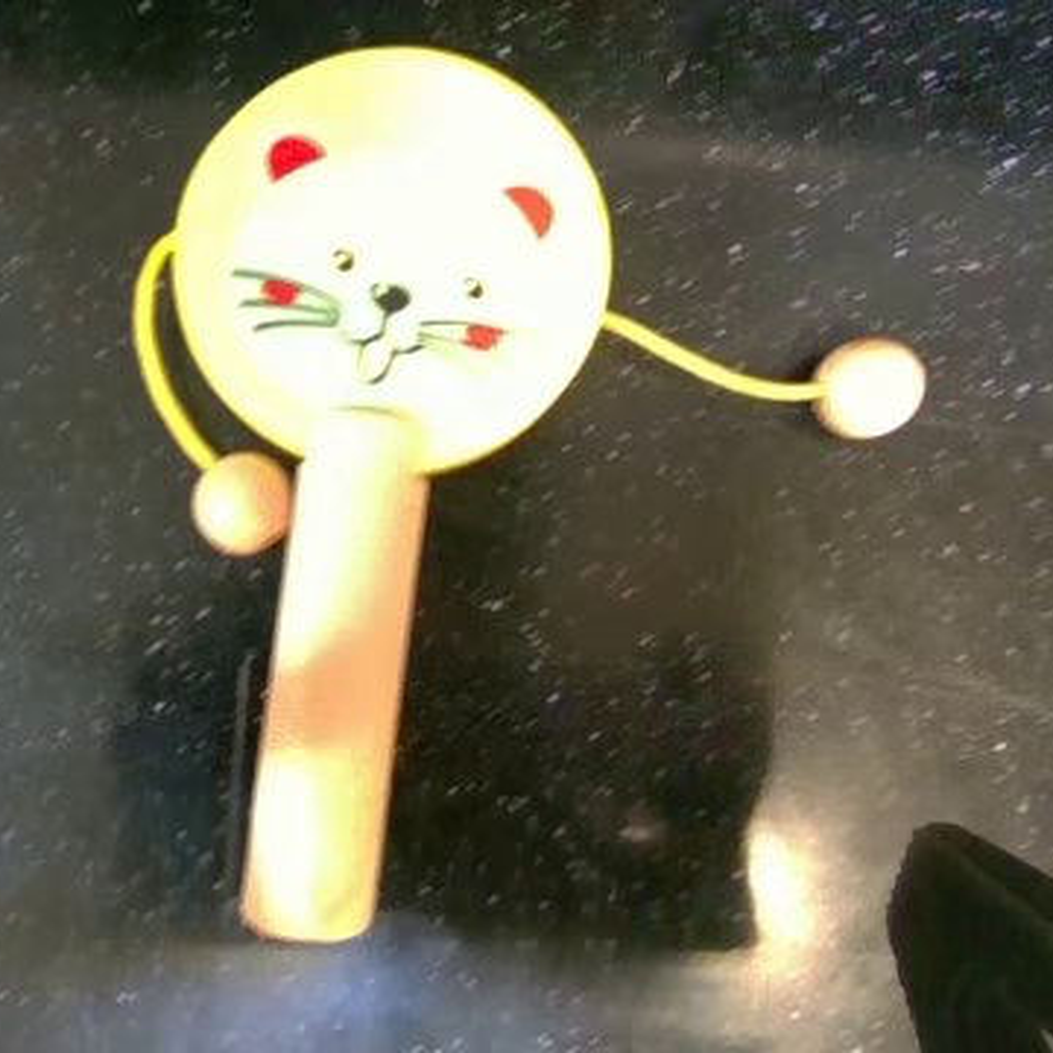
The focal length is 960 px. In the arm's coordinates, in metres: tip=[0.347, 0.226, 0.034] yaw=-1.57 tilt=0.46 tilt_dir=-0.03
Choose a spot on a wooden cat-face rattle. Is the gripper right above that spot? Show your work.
Wooden cat-face rattle: pixel (384, 279)
Spot straight below the gripper: (441, 773)
Gap right in the image ≈ -0.008 m
Gap up in the image ≈ 0.057 m
Image right, in the arm's axes = (cos(yaw), sin(yaw)) = (cos(-1.57), sin(-1.57)) = (0.001, -1.000)
Image up, in the arm's axes = (-sin(yaw), cos(yaw)) = (1.000, 0.001)
Move = gap right × image right + gap up × image up = -0.008 × (0.001, -1.000) + 0.057 × (1.000, 0.001) = (0.057, 0.008) m
Target = tip + move = (0.347, 0.226) + (0.057, 0.008) = (0.404, 0.234) m
Distance to move = √(0.057² + 0.008²) = 0.058 m
Lined up (within 0.02 m)? 0.058 ≥ 0.02, so no
